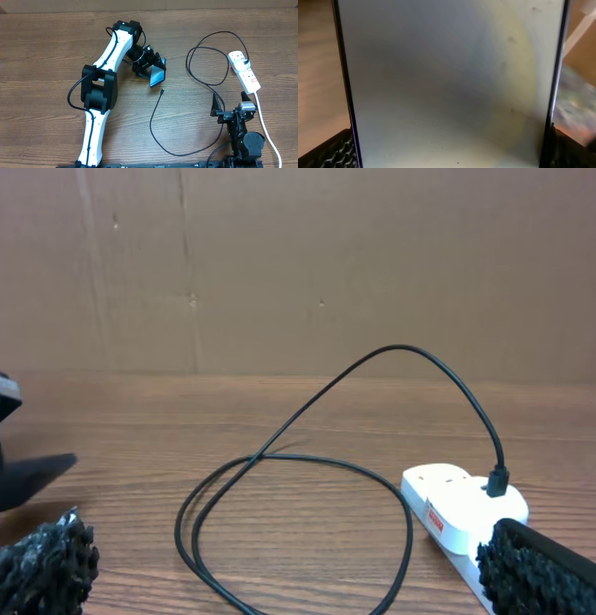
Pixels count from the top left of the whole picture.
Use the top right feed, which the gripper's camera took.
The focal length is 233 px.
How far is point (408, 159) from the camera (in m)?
0.095
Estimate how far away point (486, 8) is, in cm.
7.2
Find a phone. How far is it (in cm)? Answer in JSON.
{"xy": [449, 59], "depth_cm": 7.8}
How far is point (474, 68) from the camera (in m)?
0.080
